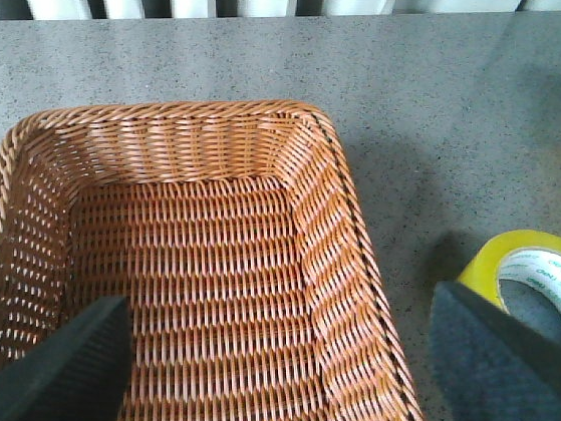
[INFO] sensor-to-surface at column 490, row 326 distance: 8 centimeters
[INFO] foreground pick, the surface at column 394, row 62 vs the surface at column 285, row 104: the surface at column 285, row 104
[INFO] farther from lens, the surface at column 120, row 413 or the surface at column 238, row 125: the surface at column 238, row 125
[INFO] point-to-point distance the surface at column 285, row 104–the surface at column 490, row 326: 33 centimeters
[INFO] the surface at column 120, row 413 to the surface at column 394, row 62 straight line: 44 centimeters
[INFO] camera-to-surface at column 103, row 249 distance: 37 centimeters
